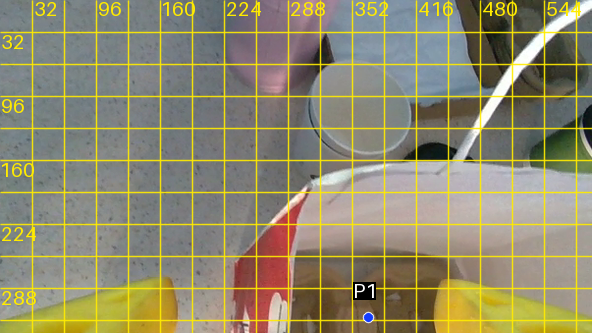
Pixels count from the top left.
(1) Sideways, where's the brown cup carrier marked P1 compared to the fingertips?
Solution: Right by 5.8 cm
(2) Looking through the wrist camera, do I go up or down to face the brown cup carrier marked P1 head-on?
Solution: Down
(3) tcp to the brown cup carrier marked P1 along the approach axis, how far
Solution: Approx. 17.6 cm
